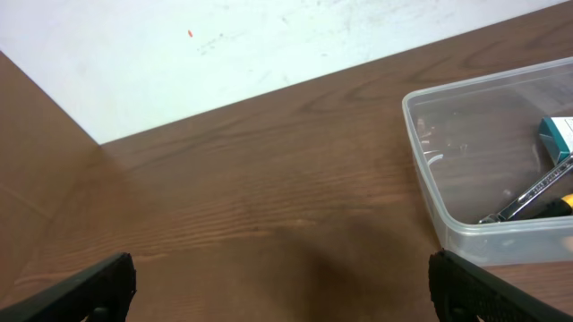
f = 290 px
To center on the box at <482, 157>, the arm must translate right.
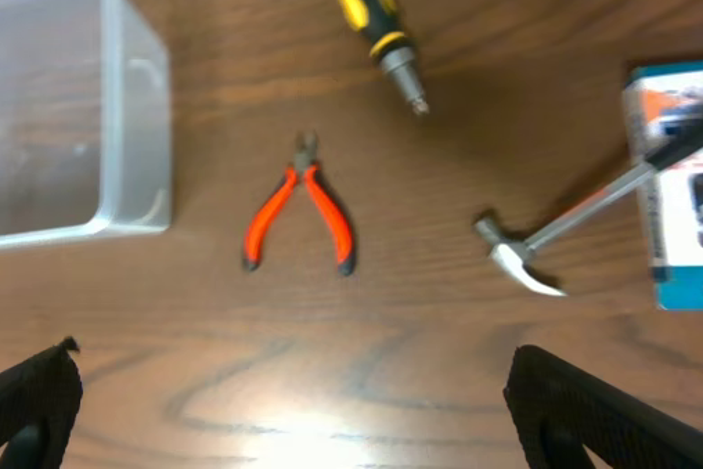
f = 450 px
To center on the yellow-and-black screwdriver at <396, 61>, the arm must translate right.
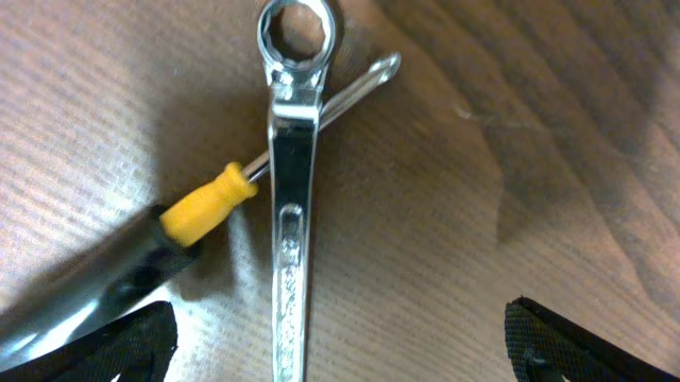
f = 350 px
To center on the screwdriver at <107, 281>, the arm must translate left.
